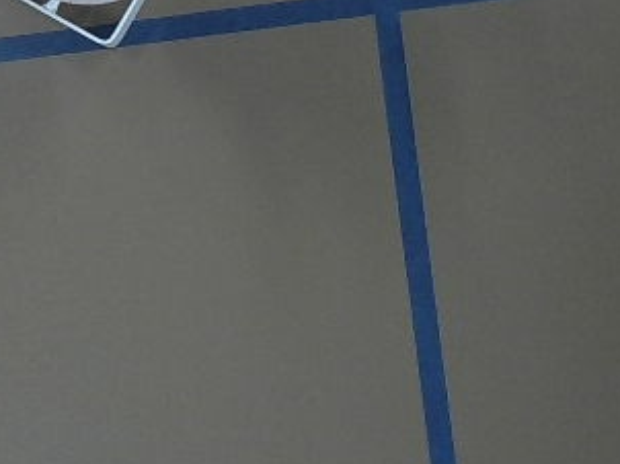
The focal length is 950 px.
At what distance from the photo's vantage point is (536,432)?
0.398 meters

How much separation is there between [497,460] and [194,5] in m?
0.217

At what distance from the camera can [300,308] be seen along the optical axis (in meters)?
0.389

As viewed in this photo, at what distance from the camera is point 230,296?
387 millimetres

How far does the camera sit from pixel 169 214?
1.256 ft

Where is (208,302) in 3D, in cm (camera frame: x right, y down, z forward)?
(-4.1, 2.8, 38.7)

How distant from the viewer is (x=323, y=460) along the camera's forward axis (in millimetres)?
395

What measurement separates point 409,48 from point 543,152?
0.067 meters

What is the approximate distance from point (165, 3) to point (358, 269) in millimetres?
132

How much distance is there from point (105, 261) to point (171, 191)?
1.53 inches

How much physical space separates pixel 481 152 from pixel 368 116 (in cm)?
4.7

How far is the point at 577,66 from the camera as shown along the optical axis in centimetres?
38.5

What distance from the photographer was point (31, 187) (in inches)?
14.91

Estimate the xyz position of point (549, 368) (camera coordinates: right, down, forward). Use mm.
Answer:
(93, 53, 395)

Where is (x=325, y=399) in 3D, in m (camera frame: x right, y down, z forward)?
(0.006, 0.066, 0.393)

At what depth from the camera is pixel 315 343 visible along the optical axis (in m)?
0.390

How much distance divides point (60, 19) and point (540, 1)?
191 millimetres

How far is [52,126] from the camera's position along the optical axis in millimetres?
377
